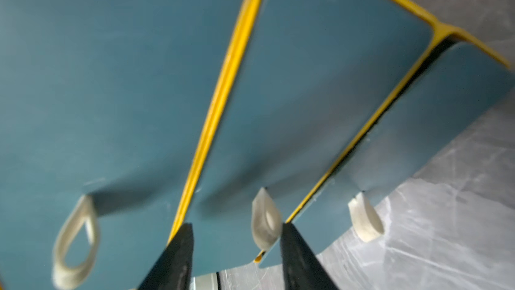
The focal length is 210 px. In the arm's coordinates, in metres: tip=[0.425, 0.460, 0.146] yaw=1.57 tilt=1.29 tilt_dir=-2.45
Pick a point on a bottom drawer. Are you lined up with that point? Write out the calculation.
Bottom drawer: pixel (366, 217)
Going straight down, the gripper lands at: (398, 224)
Gap right in the image ≈ 0.012 m, after correcting for the viewing angle (in raw pixels, the point is left of the landing spot)
Gap up in the image ≈ 0.006 m
Image right, in the arm's axes = (cos(yaw), sin(yaw)) = (cos(1.57), sin(1.57)) = (0.001, 1.000)
Image up, in the arm's axes = (-sin(yaw), cos(yaw)) = (-1.000, 0.001)
Move = gap right · image right + gap up · image up = 0.012 · (0.001, 1.000) + 0.006 · (-1.000, 0.001) = (-0.006, 0.012) m
Target = tip + move = (0.425, 0.460) + (-0.006, 0.012) = (0.419, 0.472) m
Distance to move = √((-0.006)² + 0.012²) = 0.013 m
Lined up (within 0.02 m)? 0.013 < 0.02, so yes
